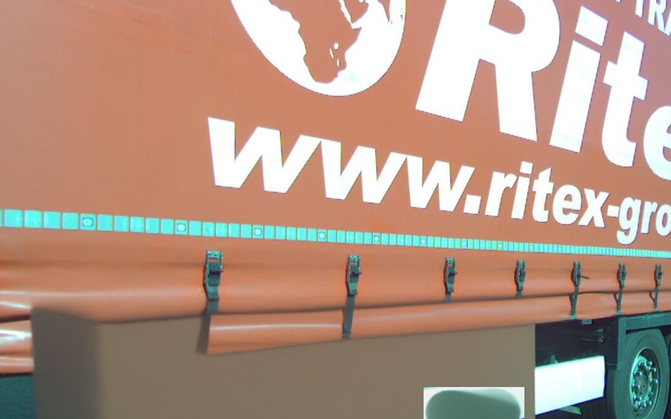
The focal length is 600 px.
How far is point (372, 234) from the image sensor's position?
10.8 feet

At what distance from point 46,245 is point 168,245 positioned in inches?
18.8

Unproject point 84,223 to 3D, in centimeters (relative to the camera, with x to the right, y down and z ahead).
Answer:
(-81, 5, 198)

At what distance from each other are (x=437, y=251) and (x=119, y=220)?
6.56 ft

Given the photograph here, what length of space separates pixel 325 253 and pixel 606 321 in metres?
2.62

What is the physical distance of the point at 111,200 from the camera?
7.95 feet

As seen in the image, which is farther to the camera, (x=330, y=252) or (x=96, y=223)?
(x=330, y=252)

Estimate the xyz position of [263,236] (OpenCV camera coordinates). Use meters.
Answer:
(-0.30, 0.11, 2.49)

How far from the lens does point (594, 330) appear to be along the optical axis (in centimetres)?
457

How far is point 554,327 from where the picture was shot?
14.7ft

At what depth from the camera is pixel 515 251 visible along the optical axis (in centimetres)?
377

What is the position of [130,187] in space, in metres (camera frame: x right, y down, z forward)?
(-0.80, -0.08, 2.40)

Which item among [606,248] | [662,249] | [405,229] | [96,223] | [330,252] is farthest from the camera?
[662,249]

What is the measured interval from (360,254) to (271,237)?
846 millimetres

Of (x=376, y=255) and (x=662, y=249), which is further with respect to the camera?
(x=662, y=249)

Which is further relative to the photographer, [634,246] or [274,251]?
[634,246]

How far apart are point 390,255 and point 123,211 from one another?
151 centimetres

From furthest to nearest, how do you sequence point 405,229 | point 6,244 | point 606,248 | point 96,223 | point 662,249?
point 662,249
point 606,248
point 405,229
point 6,244
point 96,223

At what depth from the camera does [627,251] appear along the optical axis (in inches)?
174

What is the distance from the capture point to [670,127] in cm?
492

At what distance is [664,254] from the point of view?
4860mm

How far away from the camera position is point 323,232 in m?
3.11

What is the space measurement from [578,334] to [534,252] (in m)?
1.12
